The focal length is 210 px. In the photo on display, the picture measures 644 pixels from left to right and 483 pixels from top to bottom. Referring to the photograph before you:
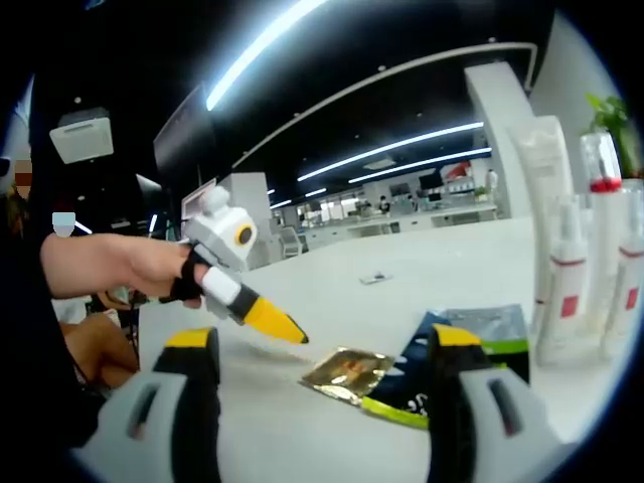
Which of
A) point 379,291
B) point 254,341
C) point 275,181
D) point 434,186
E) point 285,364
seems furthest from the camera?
point 275,181

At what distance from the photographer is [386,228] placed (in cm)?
302.5

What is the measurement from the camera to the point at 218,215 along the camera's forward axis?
21.5 centimetres

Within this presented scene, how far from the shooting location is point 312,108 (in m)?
2.803

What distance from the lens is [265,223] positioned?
4759 millimetres

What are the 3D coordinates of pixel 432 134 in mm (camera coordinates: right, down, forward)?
(2437, -2286, 3766)

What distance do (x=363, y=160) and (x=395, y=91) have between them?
8.190ft

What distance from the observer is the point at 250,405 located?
0.127m

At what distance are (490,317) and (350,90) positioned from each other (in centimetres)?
310.0

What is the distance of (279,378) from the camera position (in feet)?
0.540

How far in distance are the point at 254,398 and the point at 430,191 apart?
5.285m

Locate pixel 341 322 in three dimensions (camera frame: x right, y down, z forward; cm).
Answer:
(2.7, 11.2, 26.5)

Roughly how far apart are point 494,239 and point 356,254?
0.479m

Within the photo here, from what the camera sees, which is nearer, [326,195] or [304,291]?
[304,291]

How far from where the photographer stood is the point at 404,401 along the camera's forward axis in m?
0.103

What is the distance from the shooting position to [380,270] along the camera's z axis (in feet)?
1.571

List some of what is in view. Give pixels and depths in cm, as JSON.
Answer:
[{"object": "gold packet", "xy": [347, 375], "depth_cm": 15.1}]

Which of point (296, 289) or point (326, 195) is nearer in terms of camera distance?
point (296, 289)
